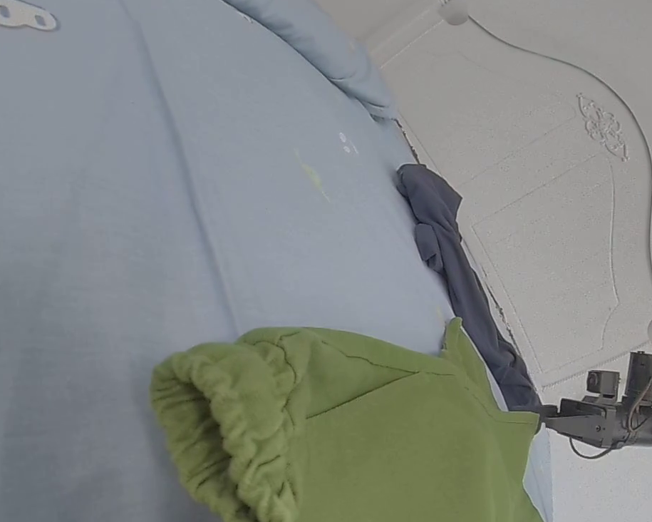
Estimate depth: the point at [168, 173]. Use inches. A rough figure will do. 6 in
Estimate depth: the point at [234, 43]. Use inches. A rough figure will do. 14 in
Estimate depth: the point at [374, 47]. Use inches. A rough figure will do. 54 in
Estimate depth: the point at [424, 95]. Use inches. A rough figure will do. 50 in
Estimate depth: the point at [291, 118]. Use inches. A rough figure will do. 14 in
